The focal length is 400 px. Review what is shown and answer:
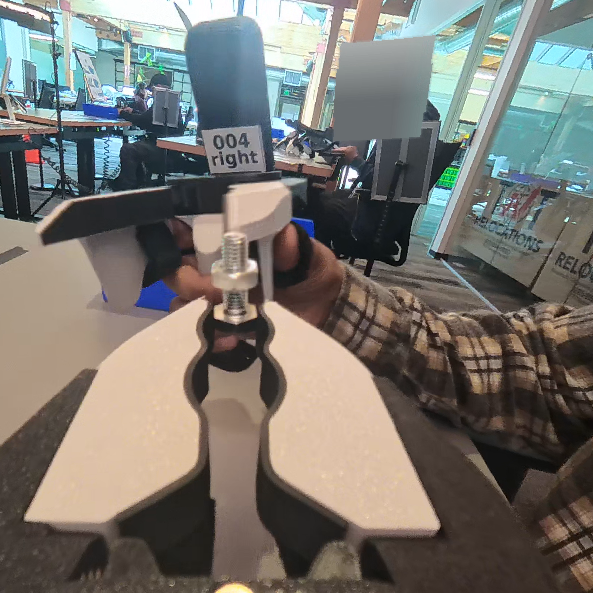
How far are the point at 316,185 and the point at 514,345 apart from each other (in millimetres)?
1749

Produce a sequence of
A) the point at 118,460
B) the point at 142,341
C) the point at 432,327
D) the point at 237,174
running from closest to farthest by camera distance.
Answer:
the point at 118,460, the point at 142,341, the point at 237,174, the point at 432,327

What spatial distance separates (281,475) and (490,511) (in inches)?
1.35

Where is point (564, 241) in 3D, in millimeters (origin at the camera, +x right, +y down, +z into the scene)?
(1790, -348, 3097)

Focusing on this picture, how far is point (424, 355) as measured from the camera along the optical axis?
36.3 centimetres

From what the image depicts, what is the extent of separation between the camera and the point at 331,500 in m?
0.065

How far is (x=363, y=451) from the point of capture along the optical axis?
0.249 feet

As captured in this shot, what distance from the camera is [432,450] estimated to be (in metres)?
0.079

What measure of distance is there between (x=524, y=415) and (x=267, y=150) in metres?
0.307

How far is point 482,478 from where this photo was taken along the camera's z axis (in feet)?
0.244

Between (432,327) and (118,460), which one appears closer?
(118,460)

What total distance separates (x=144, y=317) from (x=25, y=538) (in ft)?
1.434

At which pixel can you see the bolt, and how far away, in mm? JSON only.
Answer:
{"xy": [234, 272], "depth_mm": 120}

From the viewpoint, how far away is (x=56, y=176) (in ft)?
14.873

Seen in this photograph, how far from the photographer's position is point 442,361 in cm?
36.9

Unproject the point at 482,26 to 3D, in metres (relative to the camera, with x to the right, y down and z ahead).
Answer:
(1.780, -2.643, 4.608)

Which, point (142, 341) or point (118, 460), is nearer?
point (118, 460)

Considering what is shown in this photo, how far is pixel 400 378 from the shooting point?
36.0 centimetres
